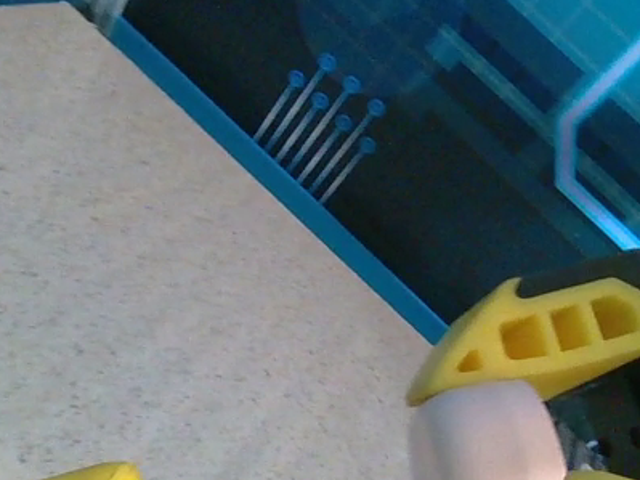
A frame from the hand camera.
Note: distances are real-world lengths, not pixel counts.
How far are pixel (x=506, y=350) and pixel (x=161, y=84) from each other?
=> approx. 686 millimetres
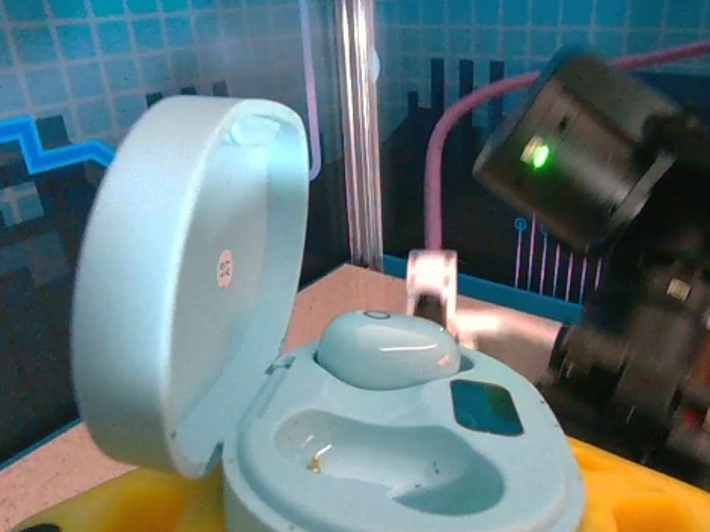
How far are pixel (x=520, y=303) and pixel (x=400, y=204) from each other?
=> approx. 237 millimetres
